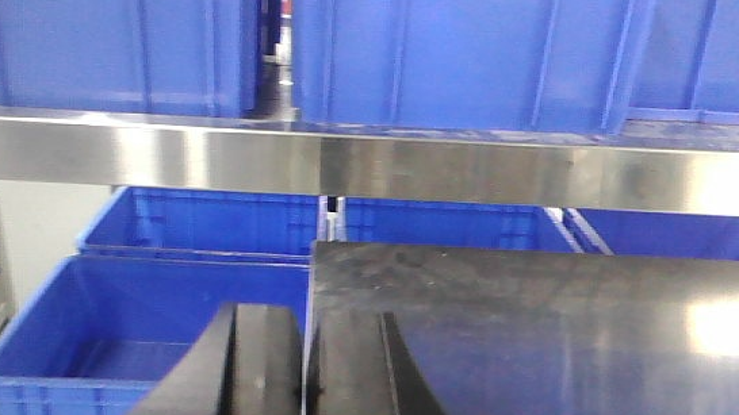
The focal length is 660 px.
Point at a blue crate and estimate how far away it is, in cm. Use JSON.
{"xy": [418, 33], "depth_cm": 61.3}
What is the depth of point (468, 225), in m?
1.378
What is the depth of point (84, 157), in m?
0.606
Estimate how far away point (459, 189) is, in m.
0.598
